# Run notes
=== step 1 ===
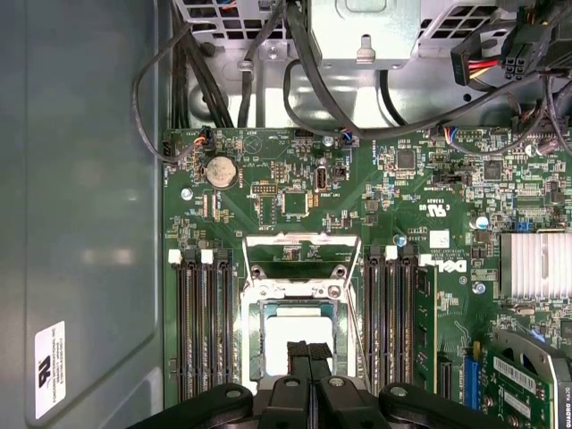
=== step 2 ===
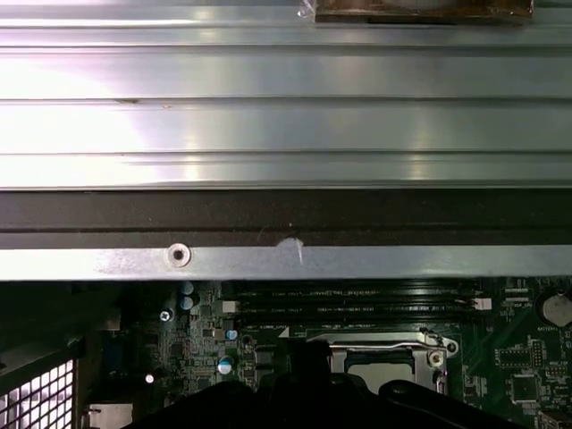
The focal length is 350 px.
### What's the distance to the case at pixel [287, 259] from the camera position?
0.073m

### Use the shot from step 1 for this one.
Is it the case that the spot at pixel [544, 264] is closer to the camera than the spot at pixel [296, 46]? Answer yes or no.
No

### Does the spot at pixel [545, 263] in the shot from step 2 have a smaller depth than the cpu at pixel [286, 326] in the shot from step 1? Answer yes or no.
Yes

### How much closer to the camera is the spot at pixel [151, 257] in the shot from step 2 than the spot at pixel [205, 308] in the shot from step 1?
0.161m

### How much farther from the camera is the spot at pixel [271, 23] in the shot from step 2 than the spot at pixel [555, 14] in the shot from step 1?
0.107m

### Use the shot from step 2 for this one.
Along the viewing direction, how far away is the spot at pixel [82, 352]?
0.183m

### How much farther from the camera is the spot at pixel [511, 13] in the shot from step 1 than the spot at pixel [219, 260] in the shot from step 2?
0.135m

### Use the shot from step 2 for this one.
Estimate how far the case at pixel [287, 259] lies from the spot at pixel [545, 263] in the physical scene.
0.055m

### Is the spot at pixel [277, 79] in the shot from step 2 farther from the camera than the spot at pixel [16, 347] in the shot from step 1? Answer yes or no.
Yes

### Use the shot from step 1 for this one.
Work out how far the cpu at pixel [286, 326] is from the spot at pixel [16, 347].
0.147m

